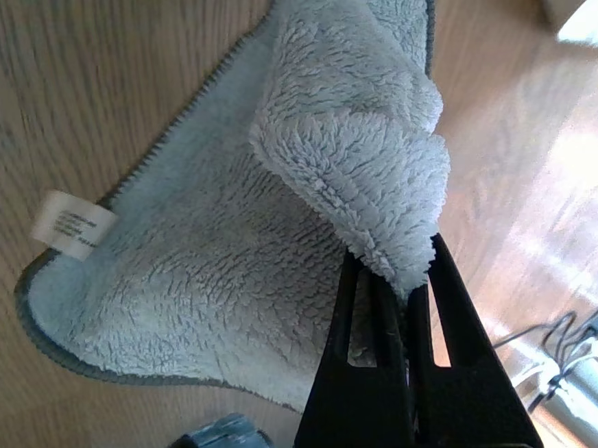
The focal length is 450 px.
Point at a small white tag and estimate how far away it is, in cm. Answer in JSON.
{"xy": [73, 223], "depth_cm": 23.7}
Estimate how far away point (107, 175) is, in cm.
23.6
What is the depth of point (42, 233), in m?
0.233
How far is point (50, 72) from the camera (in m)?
0.196
